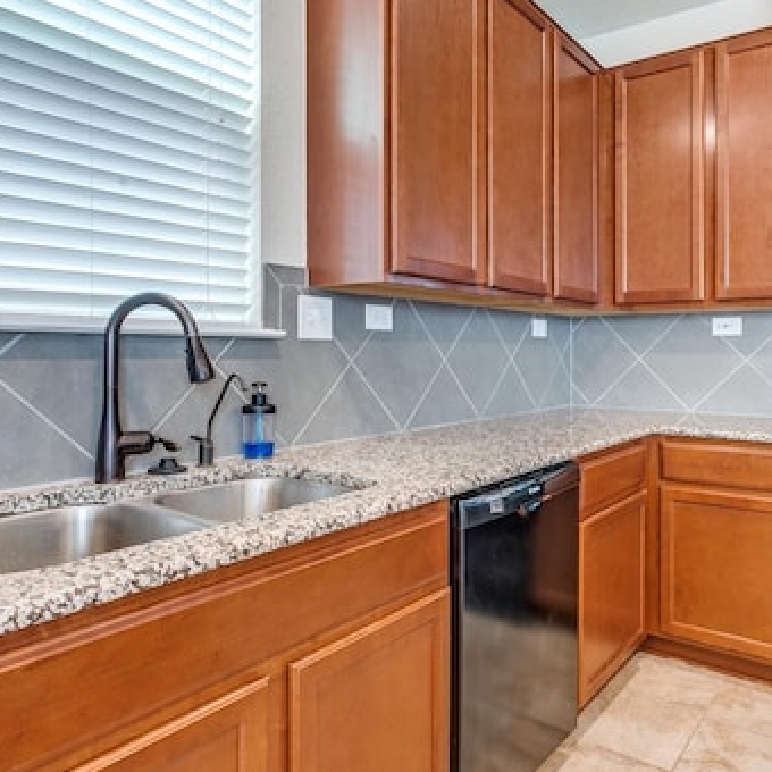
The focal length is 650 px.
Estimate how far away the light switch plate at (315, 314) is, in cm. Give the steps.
Edge pixels: (314, 294), (314, 341)
True span ≈ 13.3 cm
Span in the image = 341 - 294 = 47 px
Distance from the camera = focal length · true span / span in the image = 650 · 13.3 / 47 = 183.9 cm
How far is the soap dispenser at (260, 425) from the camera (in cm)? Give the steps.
Edge pixels: (258, 381), (258, 460)
True span ≈ 20.0 cm
Span in the image = 460 - 381 = 79 px
Distance from the camera = focal length · true span / span in the image = 650 · 20.0 / 79 = 164.6 cm
